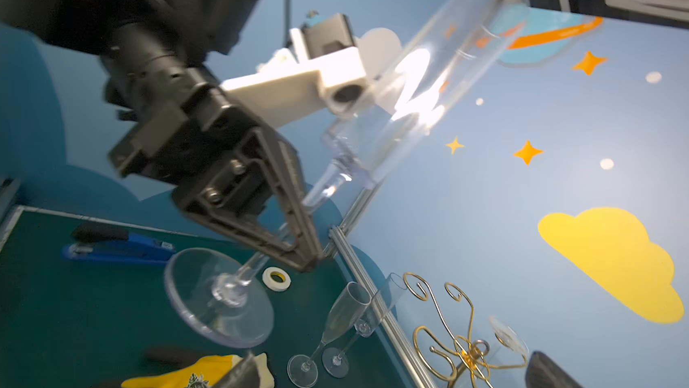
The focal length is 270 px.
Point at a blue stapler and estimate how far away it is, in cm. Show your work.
Pixel: (104, 241)
Edges: (117, 261), (120, 226)
Span in pixels = √((120 - 117)² + (261 - 226)²) = 35 px
Actual span ≈ 6.3 cm
Depth = focal length × actual span / span in pixels = 270 × 6.3 / 35 = 48.6 cm
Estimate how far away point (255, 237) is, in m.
0.154
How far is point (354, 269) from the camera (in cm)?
91.0
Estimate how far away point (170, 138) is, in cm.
14.2
